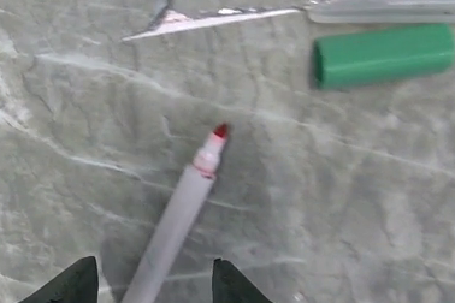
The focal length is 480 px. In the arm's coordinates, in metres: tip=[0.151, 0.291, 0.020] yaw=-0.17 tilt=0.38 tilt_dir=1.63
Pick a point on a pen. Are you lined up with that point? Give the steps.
Pen: pixel (199, 177)
Spot straight below the gripper: (154, 258)
Gap right in the picture ≈ 0.013 m
Gap up in the picture ≈ 0.030 m
Picture right, in the arm's axes = (cos(yaw), sin(yaw)) = (cos(-0.17), sin(-0.17)) = (0.986, -0.169)
Picture up, in the arm's axes = (-sin(yaw), cos(yaw)) = (0.169, 0.986)
Move = gap right * picture right + gap up * picture up = 0.013 * (0.986, -0.169) + 0.030 * (0.169, 0.986) = (0.018, 0.027) m
Target = tip + move = (0.151, 0.291) + (0.018, 0.027) = (0.169, 0.318) m
Length of the move = sqrt(0.018^2 + 0.027^2) = 0.032 m
Lined up (within 0.02 m)? 0.032 >= 0.02, so no
